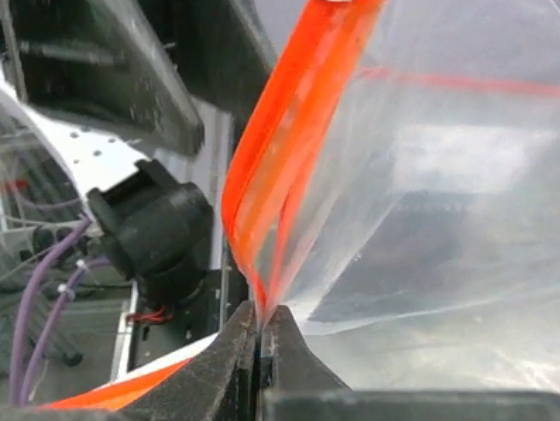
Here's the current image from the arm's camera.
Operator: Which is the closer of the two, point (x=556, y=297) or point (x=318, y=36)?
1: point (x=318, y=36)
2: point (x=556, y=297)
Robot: 1: point (x=318, y=36)
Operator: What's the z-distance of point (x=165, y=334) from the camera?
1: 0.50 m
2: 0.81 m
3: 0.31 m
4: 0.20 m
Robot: 1: 0.50 m
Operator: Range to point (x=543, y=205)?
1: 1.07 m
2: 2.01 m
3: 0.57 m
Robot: 3: 0.57 m
